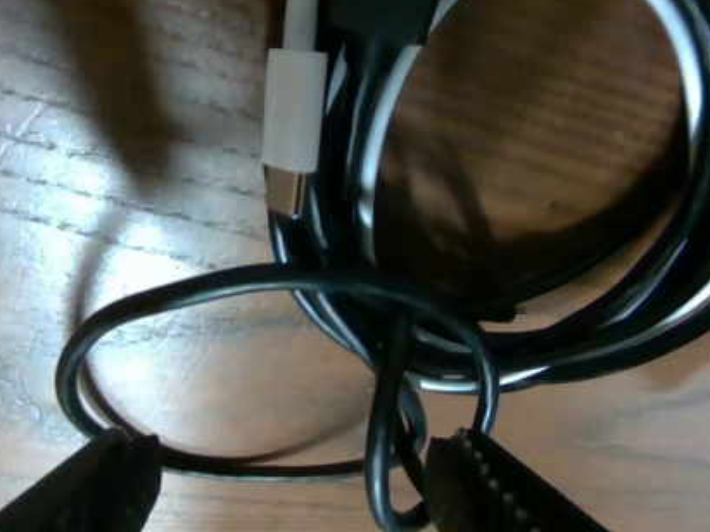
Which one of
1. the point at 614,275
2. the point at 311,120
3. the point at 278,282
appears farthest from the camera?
the point at 614,275

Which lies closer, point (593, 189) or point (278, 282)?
point (278, 282)

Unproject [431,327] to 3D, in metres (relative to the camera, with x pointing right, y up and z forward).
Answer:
(0.016, -0.014, 0.127)

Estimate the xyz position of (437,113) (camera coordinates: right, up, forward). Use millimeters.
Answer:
(16, 31, 116)

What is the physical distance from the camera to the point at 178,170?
109 millimetres

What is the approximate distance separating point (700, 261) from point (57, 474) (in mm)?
136

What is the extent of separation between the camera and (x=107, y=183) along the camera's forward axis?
0.350ft

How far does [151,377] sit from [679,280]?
5.08 inches

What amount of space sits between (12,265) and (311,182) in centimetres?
6.9

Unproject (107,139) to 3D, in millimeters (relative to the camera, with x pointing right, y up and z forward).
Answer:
(-47, 24, 101)

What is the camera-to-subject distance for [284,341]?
0.144 m

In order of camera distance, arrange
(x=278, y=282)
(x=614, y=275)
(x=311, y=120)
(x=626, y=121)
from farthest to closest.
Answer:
(x=614, y=275) > (x=626, y=121) > (x=278, y=282) > (x=311, y=120)

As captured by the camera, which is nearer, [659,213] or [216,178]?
[216,178]

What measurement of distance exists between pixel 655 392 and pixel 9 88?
210 mm

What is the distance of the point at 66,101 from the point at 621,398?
0.190 meters

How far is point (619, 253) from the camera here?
0.153 m

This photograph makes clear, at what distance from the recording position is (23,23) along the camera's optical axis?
3.39 inches

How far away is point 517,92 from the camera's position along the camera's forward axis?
0.389 feet

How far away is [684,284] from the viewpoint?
0.136 metres

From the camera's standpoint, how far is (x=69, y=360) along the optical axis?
0.114 m

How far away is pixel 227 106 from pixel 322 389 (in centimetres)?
8.7

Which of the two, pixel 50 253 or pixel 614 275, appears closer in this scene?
pixel 50 253

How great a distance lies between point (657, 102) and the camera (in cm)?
12.9
